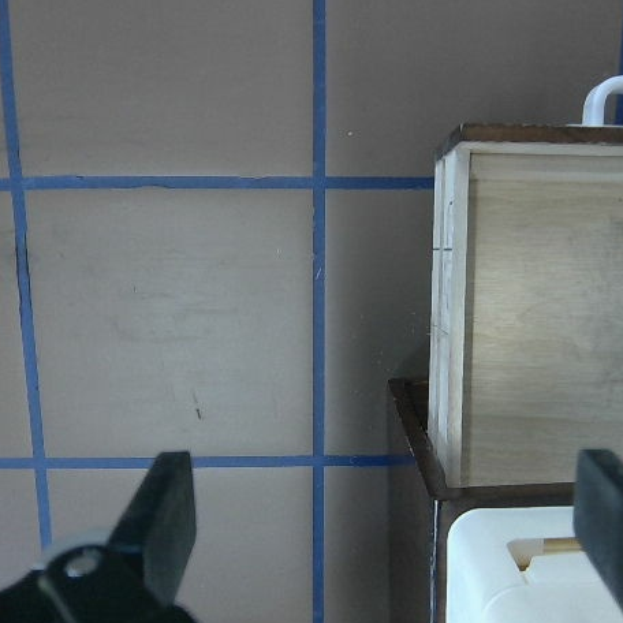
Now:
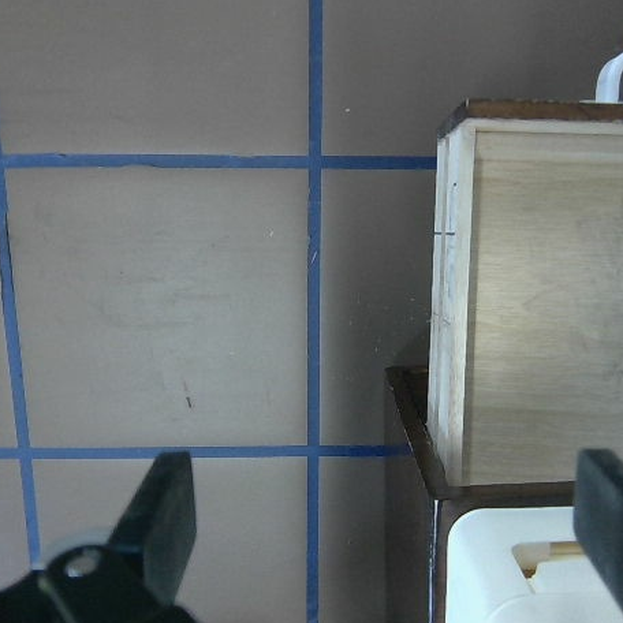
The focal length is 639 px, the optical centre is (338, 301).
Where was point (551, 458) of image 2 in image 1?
[547, 464]
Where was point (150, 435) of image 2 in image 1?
[161, 445]
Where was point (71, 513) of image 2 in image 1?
[84, 522]
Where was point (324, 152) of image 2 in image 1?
[328, 173]
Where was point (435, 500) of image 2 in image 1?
[435, 501]
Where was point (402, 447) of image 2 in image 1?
[404, 455]
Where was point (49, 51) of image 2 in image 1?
[68, 79]
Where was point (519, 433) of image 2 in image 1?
[516, 440]
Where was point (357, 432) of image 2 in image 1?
[360, 442]
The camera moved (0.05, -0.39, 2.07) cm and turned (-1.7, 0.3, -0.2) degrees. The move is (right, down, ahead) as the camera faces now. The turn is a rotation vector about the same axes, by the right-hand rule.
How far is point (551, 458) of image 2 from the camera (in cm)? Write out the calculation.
Same point in image 1: (547, 464)
Lens distortion: small
Without the rotation = (547, 464) rotated by (1.7, -0.3, 0.2) degrees = (541, 444)
Shift in y = 444 − 458 = -14 px
Pixels from centre = 444 − 301 = 143 px
Depth = (focal length × move down − pixels from centre × move ahead) ÷ shift = (639 × (-0.39) − 143 × 2.07) ÷ (-14) = (-249.21 − 296.01) ÷ (-14) = -545.22 ÷ (-14) = 38.9 cm
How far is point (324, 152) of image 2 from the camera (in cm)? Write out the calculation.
Same point in image 1: (328, 173)
Lens distortion: small
Without the rotation = (328, 173) rotated by (1.7, -0.3, 0.2) degrees = (325, 153)
Shift in x = 325 − 324 = 1 px, too small to triangulate
Depth ≈ 48.4 cm
